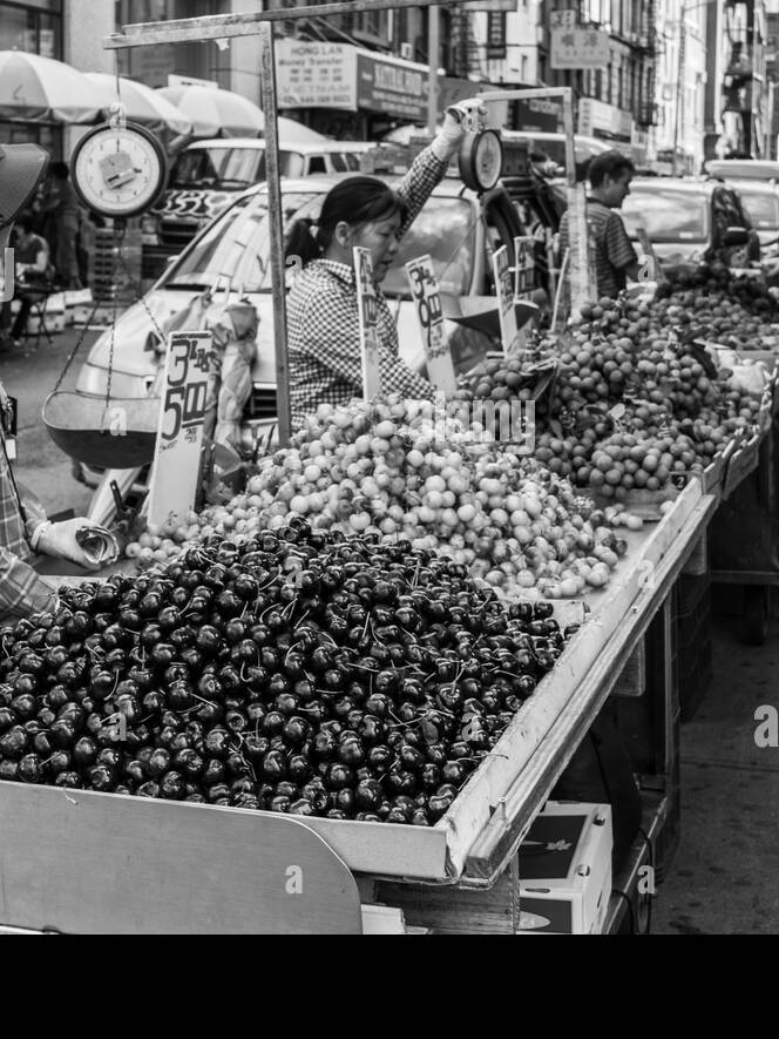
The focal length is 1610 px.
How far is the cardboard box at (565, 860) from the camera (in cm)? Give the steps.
Edges: (565, 803), (565, 934)
True size ~ 27.7 cm
Apparent size = 934 - 803 = 131 px
Distance = focal length * true size / apparent size = 1610 * 27.7 / 131 = 340.4 cm
